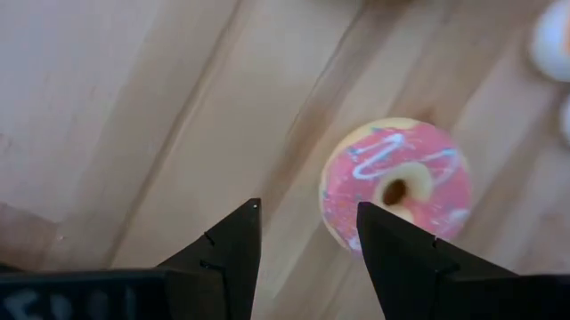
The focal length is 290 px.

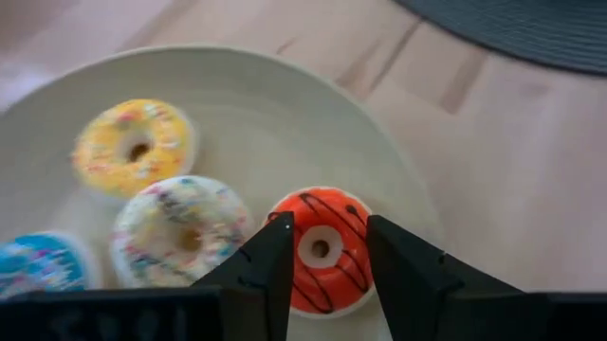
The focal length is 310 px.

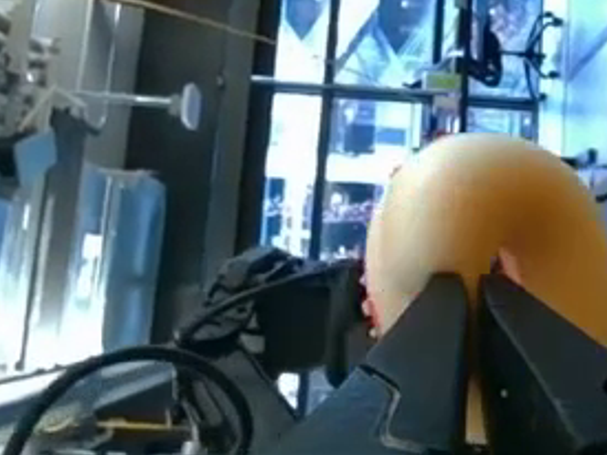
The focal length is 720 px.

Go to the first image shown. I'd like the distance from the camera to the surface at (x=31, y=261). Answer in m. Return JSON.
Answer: {"answer_m": 0.16}
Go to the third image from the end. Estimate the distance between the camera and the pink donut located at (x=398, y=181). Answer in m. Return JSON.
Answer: {"answer_m": 0.16}
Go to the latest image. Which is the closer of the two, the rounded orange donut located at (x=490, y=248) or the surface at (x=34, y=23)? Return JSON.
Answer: {"answer": "rounded orange donut located at (x=490, y=248)"}
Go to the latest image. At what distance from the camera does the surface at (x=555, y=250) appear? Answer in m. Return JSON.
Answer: {"answer_m": 0.11}
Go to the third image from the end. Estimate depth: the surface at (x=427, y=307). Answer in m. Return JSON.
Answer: {"answer_m": 0.07}
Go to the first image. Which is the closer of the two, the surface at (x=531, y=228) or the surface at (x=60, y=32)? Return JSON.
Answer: {"answer": "surface at (x=60, y=32)"}
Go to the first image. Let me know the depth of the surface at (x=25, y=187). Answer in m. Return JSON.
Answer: {"answer_m": 0.15}
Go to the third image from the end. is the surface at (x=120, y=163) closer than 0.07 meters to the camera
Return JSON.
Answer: {"answer": false}
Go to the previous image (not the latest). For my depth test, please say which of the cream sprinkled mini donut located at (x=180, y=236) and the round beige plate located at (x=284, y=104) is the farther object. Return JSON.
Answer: {"answer": "round beige plate"}
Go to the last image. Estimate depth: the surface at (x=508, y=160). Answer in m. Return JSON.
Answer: {"answer_m": 0.11}
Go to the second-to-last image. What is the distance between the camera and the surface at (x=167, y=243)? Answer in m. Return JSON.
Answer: {"answer_m": 0.11}
